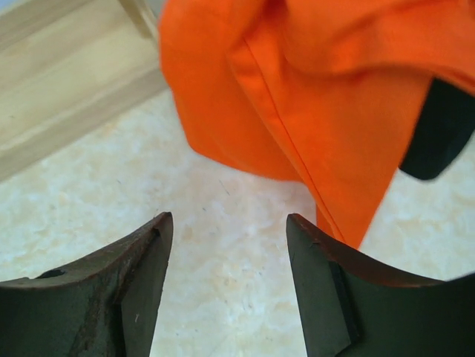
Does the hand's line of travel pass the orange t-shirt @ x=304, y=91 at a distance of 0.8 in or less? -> Nope
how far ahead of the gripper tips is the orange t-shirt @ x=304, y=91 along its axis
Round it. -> About 10 cm.
